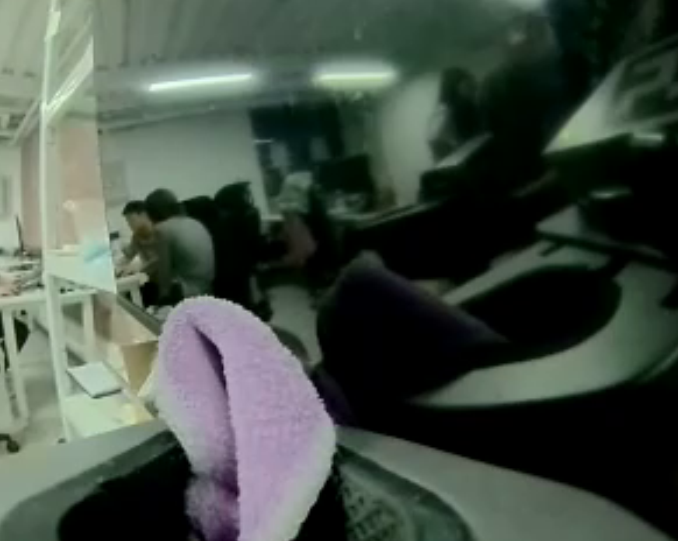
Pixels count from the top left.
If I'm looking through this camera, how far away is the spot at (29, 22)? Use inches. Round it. About 69 inches.
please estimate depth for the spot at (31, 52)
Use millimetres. About 2151 millimetres.
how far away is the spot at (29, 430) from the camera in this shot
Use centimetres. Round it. About 151 centimetres.
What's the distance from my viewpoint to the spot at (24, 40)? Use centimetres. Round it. About 195 centimetres.
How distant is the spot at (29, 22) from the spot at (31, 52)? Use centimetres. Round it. About 55 centimetres.
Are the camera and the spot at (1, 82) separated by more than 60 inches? Yes.
